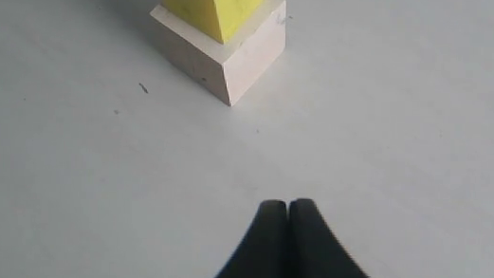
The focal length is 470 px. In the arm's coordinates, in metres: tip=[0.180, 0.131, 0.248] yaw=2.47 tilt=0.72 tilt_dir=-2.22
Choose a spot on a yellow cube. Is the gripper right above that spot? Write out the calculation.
Yellow cube: at (217, 11)
Spot straight below the gripper: (282, 269)
Gap right in the picture ≈ -0.048 m
Gap up in the picture ≈ 0.166 m
Picture right, in the arm's axes = (cos(yaw), sin(yaw)) = (cos(2.47), sin(2.47)) = (-0.783, 0.622)
Picture up, in the arm's axes = (-sin(yaw), cos(yaw)) = (-0.622, -0.783)
Move = gap right · picture right + gap up · picture up = -0.048 · (-0.783, 0.622) + 0.166 · (-0.622, -0.783) = (-0.066, -0.160) m
Target = tip + move = (0.180, 0.131) + (-0.066, -0.160) = (0.114, -0.029) m
Distance to move = √((-0.066)² + (-0.160)²) = 0.173 m
Lined up (within 0.02 m)? 0.173 ≥ 0.02, so no
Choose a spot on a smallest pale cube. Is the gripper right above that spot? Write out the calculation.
Smallest pale cube: at (228, 68)
Spot straight below the gripper: (282, 269)
Gap right in the picture ≈ -0.045 m
Gap up in the picture ≈ 0.147 m
Picture right, in the arm's axes = (cos(yaw), sin(yaw)) = (cos(2.47), sin(2.47)) = (-0.783, 0.622)
Picture up, in the arm's axes = (-sin(yaw), cos(yaw)) = (-0.622, -0.783)
Move = gap right · picture right + gap up · picture up = -0.045 · (-0.783, 0.622) + 0.147 · (-0.622, -0.783) = (-0.056, -0.143) m
Target = tip + move = (0.180, 0.131) + (-0.056, -0.143) = (0.124, -0.012) m
Distance to move = √((-0.056)² + (-0.143)²) = 0.154 m
Lined up (within 0.02 m)? 0.154 ≥ 0.02, so no
